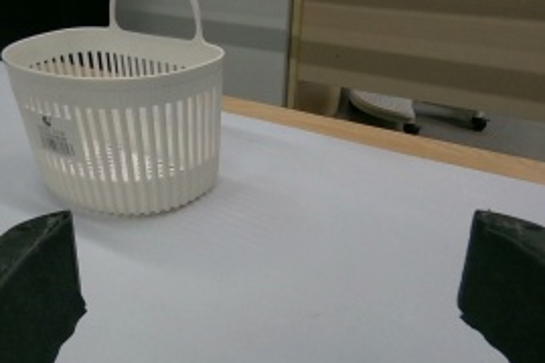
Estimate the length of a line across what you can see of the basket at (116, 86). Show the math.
Physical size ≈ 14.0 cm
Edge pixels: (24, 126), (222, 60)
Size in pixels = √((222 - 24)² + (126 - 60)²) = 209 px
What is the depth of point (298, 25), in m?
1.432
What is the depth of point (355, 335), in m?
0.220
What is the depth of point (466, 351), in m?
0.211
